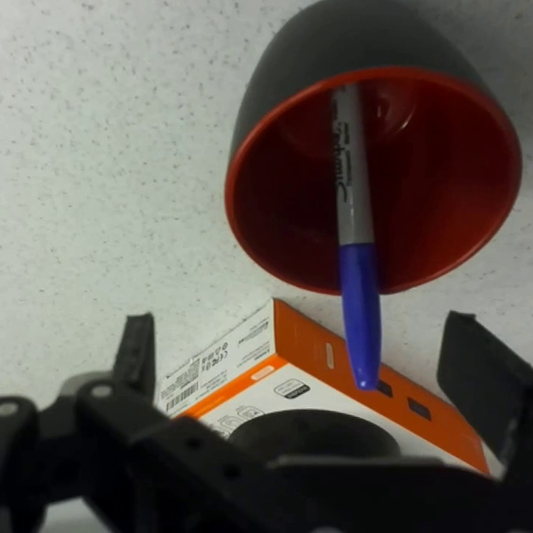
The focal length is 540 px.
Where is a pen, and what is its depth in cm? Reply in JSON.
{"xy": [361, 317], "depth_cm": 18.5}
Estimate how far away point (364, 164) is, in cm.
19.5
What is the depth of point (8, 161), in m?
0.288
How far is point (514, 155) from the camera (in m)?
0.152
